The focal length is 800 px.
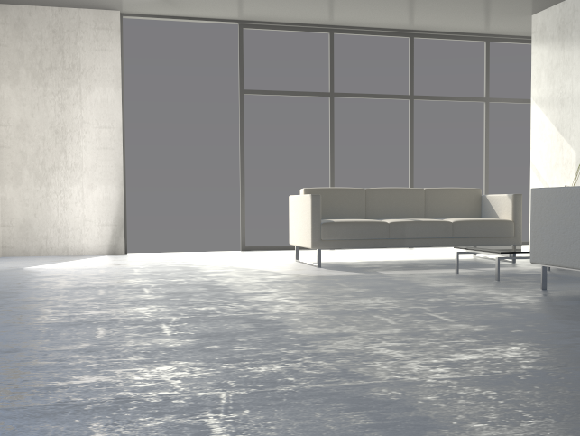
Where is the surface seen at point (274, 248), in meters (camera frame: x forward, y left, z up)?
(8.94, 0.17, -0.34)

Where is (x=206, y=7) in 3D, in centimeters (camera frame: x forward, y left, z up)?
(823, 84, 212)

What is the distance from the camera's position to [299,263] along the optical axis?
696cm

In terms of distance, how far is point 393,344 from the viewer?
2.84 metres

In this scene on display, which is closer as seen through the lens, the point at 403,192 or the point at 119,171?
the point at 403,192

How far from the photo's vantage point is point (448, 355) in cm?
262

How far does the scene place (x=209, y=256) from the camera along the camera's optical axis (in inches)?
312

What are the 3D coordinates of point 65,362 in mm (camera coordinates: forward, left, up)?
(2584, 721, -465)

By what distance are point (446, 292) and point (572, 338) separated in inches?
64.5

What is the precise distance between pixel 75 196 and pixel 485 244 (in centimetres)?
418

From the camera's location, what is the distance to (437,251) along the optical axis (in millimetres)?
8566

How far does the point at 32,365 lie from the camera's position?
255 cm

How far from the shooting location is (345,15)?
8538 mm

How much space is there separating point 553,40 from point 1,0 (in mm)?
5468

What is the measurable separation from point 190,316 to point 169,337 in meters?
0.58

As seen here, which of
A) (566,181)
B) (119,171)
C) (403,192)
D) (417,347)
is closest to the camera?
(417,347)

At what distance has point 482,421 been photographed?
181 cm

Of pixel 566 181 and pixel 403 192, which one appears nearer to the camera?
pixel 403 192

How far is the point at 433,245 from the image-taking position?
21.8ft

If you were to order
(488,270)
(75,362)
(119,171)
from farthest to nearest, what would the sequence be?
1. (119,171)
2. (488,270)
3. (75,362)

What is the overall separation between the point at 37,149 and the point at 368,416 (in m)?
7.00

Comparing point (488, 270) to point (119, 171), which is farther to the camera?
point (119, 171)

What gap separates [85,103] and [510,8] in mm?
4444
